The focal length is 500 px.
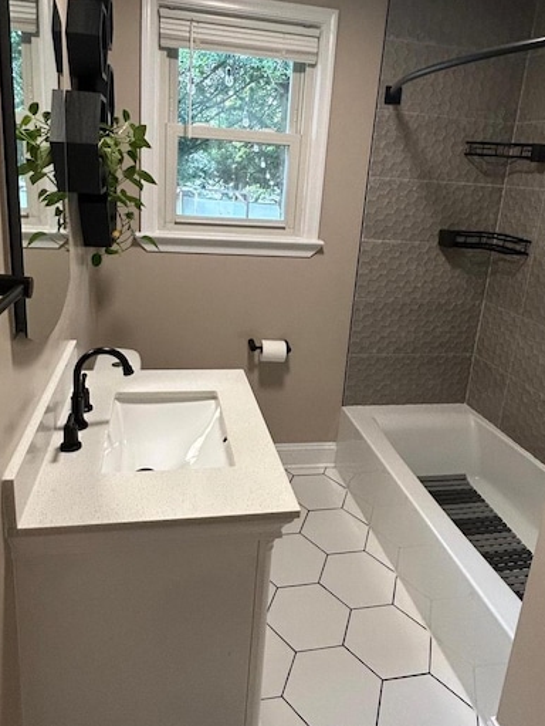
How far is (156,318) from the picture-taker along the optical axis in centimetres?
232

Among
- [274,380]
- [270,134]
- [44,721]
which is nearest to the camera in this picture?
[44,721]

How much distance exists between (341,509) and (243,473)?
1405 millimetres

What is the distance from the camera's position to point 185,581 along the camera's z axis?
3.70 ft

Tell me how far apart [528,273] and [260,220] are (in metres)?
1.26

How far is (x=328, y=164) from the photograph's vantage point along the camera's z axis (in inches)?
86.3

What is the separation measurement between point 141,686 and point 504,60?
8.83 feet

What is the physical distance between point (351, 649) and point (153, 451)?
939mm

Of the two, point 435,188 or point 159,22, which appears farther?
point 435,188

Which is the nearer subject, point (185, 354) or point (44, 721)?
point (44, 721)

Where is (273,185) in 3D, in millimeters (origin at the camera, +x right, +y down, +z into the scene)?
(2, -847, 2294)

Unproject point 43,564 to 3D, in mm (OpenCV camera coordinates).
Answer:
(-458, 392, 1058)

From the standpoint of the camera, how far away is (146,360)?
239 centimetres

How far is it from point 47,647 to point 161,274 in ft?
4.92

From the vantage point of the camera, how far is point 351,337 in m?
2.53

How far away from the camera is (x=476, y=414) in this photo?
2685 mm

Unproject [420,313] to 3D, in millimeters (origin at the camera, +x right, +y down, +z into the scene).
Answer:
(751, -269, 2549)

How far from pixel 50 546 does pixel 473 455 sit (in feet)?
7.09

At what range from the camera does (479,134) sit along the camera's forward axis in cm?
229

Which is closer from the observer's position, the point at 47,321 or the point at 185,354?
the point at 47,321

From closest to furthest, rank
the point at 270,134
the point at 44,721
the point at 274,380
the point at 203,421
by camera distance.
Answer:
the point at 44,721, the point at 203,421, the point at 270,134, the point at 274,380

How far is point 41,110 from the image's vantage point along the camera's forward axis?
1.06 meters

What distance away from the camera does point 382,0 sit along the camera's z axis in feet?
6.57
